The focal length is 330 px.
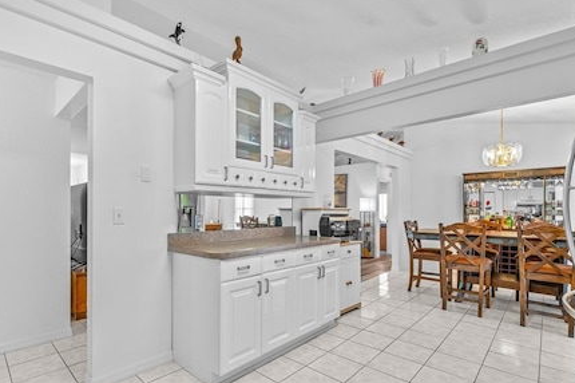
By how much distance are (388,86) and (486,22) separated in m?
0.89

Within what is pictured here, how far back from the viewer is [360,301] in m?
3.91

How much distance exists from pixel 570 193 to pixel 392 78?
2.71m

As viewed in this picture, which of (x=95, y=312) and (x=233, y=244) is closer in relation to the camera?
(x=95, y=312)

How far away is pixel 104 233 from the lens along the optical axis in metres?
2.08

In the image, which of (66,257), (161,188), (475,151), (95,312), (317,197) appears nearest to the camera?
(95,312)

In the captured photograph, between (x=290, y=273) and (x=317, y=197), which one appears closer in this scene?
(x=290, y=273)

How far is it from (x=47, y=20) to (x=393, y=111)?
2.93 metres

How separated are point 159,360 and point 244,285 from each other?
3.00 feet

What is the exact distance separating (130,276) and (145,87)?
1343 millimetres

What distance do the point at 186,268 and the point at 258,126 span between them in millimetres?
1303

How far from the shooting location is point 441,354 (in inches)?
105

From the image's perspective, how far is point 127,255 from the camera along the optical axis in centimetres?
219

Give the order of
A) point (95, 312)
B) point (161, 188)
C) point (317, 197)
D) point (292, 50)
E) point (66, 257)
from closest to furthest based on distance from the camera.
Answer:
1. point (95, 312)
2. point (161, 188)
3. point (66, 257)
4. point (292, 50)
5. point (317, 197)

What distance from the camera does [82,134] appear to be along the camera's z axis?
5082 mm

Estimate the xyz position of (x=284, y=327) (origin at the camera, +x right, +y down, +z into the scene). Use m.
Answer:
(-0.04, 1.05, 2.50)

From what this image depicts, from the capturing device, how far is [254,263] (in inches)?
89.7

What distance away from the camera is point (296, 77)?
162 inches

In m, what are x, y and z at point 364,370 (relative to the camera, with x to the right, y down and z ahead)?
(0.54, 1.29, 2.35)

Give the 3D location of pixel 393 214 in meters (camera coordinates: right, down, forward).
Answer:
(2.11, 0.50, 6.87)

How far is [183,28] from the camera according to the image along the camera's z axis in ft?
9.89

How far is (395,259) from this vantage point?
260 inches
